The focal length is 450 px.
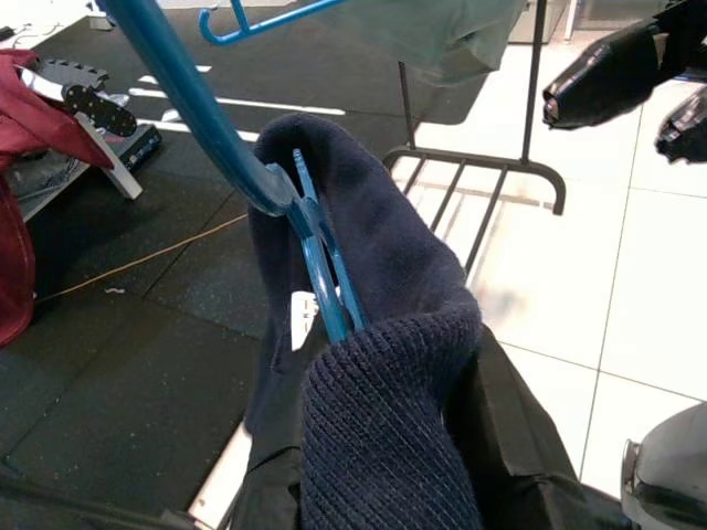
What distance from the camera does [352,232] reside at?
12.1 centimetres

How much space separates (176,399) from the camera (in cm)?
90.5

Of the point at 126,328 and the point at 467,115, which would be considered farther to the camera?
the point at 467,115

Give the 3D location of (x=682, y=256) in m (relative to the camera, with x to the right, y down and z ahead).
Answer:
(0.714, -0.022, 0.974)

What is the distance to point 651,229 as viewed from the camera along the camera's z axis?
3.400 feet

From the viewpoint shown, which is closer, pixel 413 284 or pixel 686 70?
pixel 413 284

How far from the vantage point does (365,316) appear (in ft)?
0.344

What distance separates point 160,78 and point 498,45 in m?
0.514

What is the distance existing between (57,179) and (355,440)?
1375 millimetres

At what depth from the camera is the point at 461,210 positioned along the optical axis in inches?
45.60

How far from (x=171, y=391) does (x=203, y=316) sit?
0.180 m

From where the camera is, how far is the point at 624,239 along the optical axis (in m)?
1.034

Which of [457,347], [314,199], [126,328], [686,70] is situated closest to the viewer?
[457,347]

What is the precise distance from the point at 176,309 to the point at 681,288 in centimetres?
110.8

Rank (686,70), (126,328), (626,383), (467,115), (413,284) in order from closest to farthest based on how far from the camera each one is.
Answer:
(413,284) < (686,70) < (626,383) < (126,328) < (467,115)

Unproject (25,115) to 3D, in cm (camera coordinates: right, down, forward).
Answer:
(-73.4, -33.6, 98.0)

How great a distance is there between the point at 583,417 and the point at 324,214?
32.71 inches

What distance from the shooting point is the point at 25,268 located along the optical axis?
1010 millimetres

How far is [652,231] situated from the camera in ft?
3.390

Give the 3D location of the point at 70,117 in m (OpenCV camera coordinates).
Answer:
(-0.658, -0.342, 1.012)

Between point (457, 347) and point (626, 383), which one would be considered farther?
point (626, 383)

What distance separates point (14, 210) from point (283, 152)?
3.587 ft

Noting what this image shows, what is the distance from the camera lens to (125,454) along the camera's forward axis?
84.9 cm
